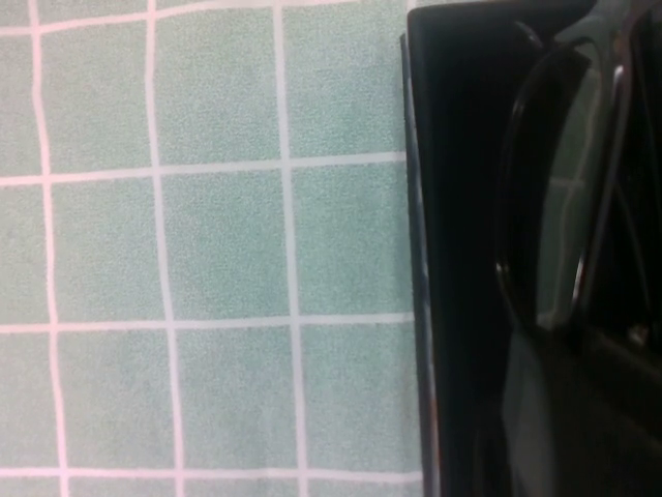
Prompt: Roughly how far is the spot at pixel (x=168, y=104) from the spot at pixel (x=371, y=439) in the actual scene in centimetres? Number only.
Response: 12.8

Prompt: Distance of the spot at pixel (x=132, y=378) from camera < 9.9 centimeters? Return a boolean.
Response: False

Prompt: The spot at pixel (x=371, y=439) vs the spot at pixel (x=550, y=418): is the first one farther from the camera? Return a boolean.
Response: True

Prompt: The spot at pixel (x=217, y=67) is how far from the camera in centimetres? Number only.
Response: 20.5

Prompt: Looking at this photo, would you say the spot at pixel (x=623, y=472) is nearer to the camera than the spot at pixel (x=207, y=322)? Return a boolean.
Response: True

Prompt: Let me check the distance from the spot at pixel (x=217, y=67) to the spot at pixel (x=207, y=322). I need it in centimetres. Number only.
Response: 8.3

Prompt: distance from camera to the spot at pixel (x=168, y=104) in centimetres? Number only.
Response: 20.7

